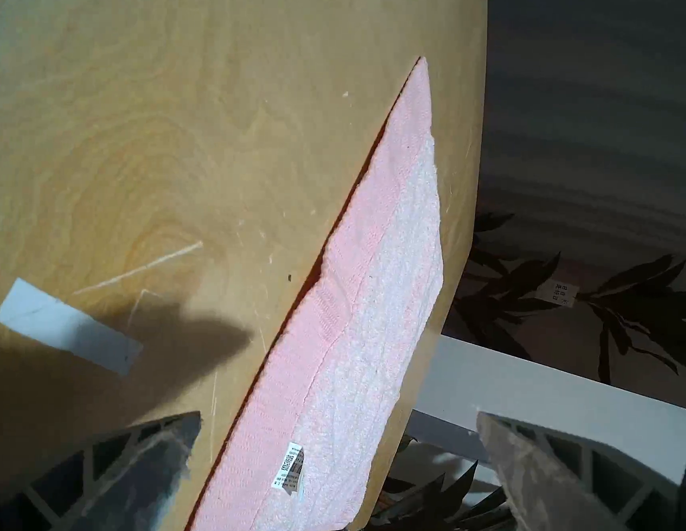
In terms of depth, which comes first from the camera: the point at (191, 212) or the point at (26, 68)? The point at (26, 68).
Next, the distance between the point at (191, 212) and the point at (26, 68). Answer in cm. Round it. 6 centimetres.
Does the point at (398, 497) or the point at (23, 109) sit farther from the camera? The point at (398, 497).
